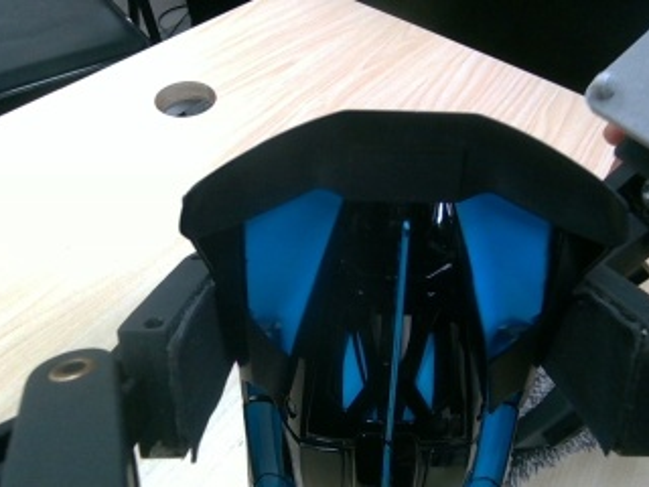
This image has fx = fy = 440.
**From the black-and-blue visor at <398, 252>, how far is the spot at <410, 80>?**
0.361m

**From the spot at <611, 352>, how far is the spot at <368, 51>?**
0.415m

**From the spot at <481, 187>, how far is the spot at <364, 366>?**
0.041m

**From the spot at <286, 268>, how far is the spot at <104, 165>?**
0.287m

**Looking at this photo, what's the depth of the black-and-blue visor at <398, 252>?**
0.081m

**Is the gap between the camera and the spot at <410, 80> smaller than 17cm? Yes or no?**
no

